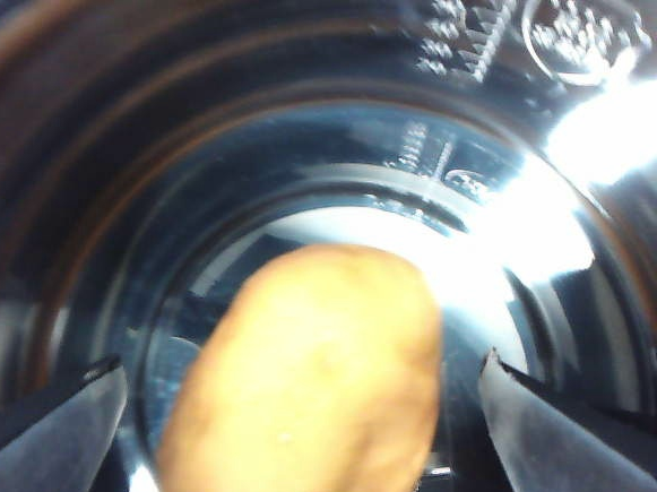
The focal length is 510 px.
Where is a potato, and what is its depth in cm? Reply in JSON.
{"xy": [309, 396], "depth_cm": 9.9}
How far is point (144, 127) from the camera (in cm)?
13.7
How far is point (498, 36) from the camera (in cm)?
11.5
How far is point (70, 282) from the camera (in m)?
0.15
